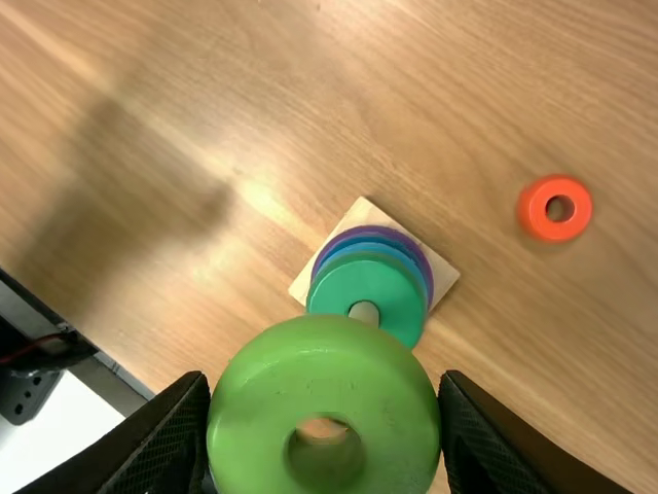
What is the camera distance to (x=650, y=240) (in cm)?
25.7

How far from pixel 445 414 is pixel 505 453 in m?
0.028

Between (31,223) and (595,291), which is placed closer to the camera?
(595,291)

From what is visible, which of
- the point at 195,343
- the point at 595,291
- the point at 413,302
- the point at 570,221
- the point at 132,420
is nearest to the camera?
the point at 132,420

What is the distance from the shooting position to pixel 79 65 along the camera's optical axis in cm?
30.2

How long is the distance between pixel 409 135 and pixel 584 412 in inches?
8.96

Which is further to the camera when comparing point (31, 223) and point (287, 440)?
point (31, 223)

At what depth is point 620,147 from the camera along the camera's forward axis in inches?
9.97

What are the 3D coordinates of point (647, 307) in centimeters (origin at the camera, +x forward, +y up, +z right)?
(26.2, -3.9, 21.5)

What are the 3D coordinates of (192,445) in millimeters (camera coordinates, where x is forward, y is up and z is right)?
(83, -41, -27)

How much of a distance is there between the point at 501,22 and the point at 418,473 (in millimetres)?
277

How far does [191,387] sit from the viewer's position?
83 millimetres

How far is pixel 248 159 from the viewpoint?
0.290m

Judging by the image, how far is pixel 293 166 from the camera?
28.6cm

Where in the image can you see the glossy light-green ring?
(324, 374)

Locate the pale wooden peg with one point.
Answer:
(365, 312)

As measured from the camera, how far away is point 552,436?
0.280m

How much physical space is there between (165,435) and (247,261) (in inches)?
9.13

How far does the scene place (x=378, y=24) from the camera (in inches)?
10.52
